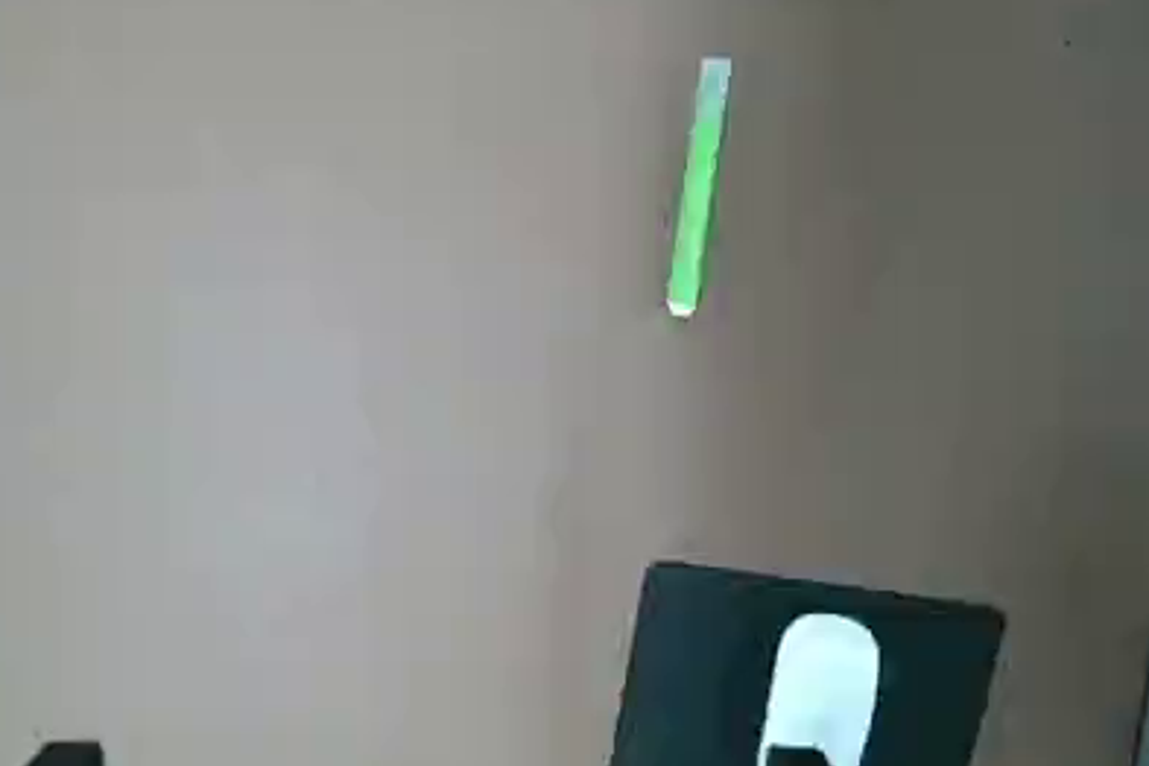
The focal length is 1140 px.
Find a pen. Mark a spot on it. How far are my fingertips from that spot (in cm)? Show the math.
Where the fingertips would meet: at (442, 764), depth: about 15.6 cm
Pen: at (694, 188), depth: about 58.8 cm
Ahead = object depth - fingertip depth = 58.8 - 15.6 = 43.2 cm
Right of the fingertips: about 10.8 cm
Down from the fingertips: about -15.8 cm
Total distance = sqrt(ahead^2 + right^2 + down^2) = sqrt(43.2^2 + 10.8^2 + (-15.8)^2) = 47.2 cm
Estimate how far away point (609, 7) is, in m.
0.582
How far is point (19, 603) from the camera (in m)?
0.653
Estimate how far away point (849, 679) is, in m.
0.636
